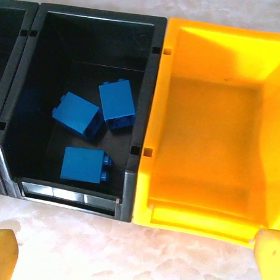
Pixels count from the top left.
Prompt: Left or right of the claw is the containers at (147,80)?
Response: right

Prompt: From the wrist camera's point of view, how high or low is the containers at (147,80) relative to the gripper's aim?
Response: 3.8cm up

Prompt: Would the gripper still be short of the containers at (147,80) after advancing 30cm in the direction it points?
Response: no

